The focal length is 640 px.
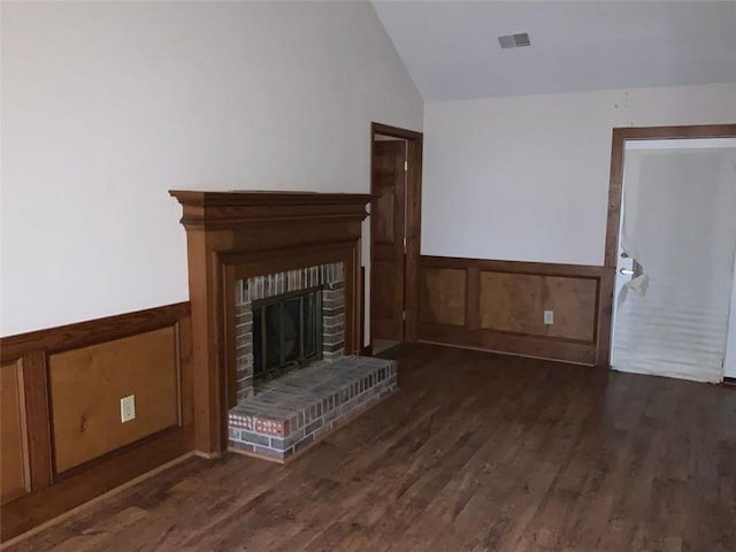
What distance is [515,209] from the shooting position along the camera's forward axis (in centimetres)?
552

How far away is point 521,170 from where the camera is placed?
546 cm

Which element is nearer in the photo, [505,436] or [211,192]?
[211,192]

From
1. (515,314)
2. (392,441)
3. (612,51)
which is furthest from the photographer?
(515,314)

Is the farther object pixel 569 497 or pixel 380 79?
pixel 380 79

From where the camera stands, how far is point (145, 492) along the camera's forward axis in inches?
118

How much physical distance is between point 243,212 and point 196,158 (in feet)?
1.21

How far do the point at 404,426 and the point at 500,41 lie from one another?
293 centimetres

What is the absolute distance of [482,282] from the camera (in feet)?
18.9

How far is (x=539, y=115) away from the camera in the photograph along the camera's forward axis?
534cm

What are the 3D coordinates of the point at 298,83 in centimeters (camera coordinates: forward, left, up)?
(412, 45, 124)

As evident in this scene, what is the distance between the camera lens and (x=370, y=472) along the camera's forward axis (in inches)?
128

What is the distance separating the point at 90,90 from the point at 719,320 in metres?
4.53

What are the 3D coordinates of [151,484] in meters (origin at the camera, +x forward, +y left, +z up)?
(3.09, 1.05, -1.01)

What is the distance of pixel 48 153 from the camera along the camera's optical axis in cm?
259

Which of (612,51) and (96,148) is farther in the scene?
(612,51)

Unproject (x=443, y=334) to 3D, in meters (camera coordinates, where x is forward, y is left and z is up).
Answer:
(5.98, -0.71, -0.54)

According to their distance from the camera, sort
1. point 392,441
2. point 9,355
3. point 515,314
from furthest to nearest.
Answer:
point 515,314 > point 392,441 > point 9,355

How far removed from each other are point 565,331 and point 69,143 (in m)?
4.18

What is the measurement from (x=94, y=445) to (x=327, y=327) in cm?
187

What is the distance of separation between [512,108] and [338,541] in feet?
13.2

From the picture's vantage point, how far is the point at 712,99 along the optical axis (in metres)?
4.72

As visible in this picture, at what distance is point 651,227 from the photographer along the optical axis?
195 inches
